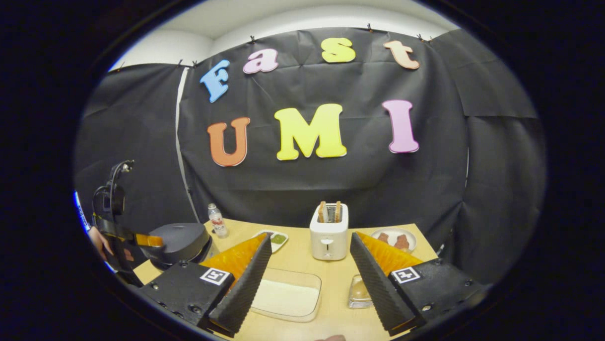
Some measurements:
the spot at pixel (x=299, y=264) depth from viewpoint:
46.9cm
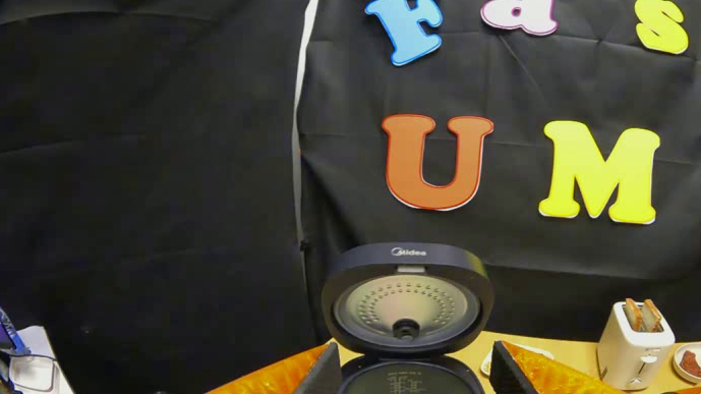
the spot at pixel (x=424, y=389) depth from viewpoint:
44.2cm
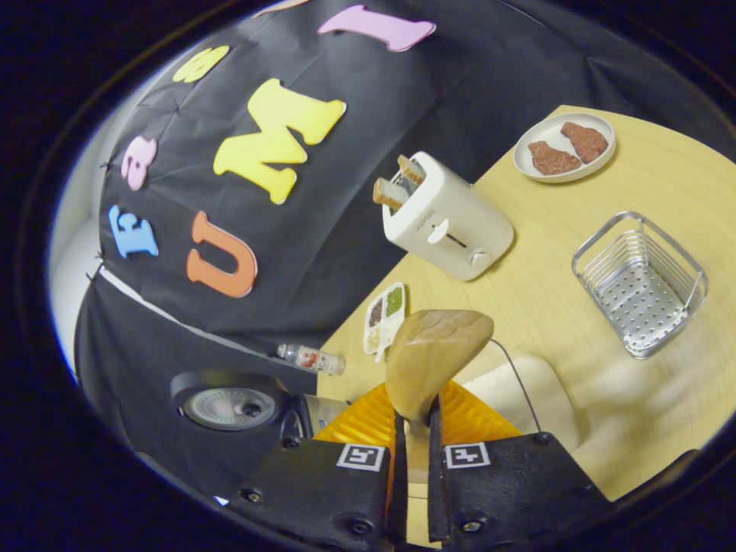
the spot at pixel (x=588, y=192) depth from viewpoint:
20.8cm
